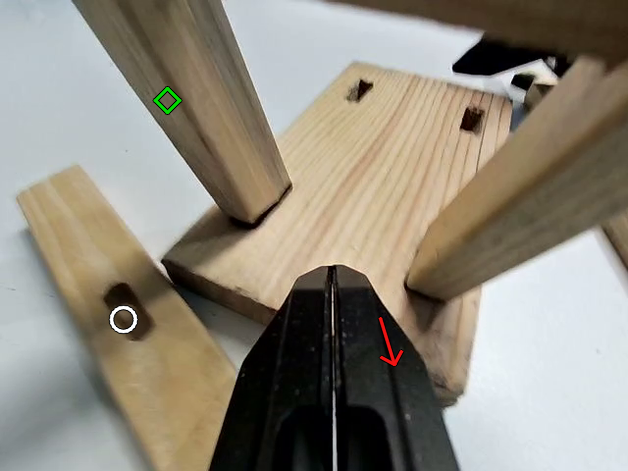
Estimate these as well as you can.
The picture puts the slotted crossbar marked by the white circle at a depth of 0.124m.
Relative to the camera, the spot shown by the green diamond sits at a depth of 0.089m.
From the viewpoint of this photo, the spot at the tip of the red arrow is 0.059m away.
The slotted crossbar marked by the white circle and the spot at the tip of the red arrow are 0.117m apart.
